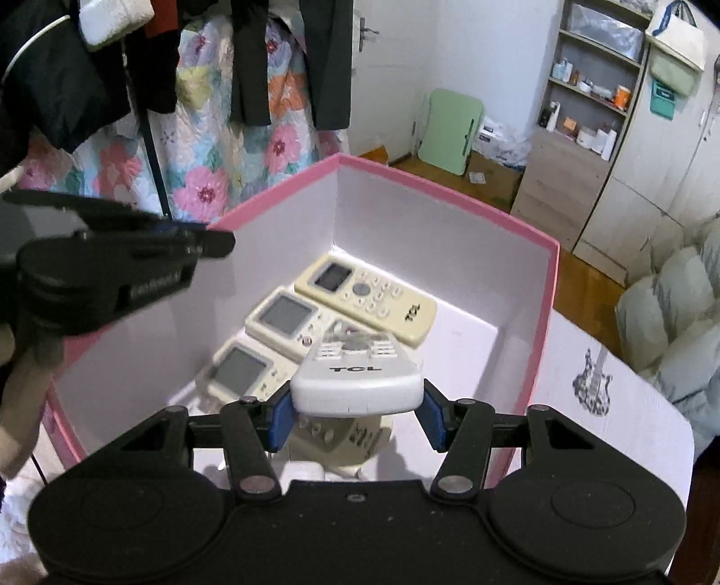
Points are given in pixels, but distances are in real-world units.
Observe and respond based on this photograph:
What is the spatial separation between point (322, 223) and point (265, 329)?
0.388 feet

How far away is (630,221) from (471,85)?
51.52 inches

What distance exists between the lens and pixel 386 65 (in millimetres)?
1537

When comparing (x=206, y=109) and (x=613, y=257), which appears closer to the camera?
(x=206, y=109)

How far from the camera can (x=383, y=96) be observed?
168.6 cm

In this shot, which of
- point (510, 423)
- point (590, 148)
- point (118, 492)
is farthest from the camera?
point (590, 148)

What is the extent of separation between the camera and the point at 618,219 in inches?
53.58

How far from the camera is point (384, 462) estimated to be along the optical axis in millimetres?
213

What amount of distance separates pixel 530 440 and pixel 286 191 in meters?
0.23

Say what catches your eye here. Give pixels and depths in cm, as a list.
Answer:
- pink box (449, 195): 24.8 cm
- white TCL remote (358, 378): 12.0 cm
- yellowed TCL remote (367, 302): 28.9 cm

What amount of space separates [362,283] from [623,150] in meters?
1.78

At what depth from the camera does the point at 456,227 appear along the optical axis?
0.859 feet

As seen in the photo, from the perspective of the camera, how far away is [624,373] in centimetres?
27.6

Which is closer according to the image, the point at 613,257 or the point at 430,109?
the point at 613,257

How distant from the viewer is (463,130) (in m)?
1.98

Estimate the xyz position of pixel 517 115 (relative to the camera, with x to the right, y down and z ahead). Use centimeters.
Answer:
(101.6, -125.0, 168.0)

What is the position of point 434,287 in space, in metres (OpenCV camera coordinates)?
(0.074, -0.024, 0.315)

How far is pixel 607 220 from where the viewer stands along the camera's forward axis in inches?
55.87
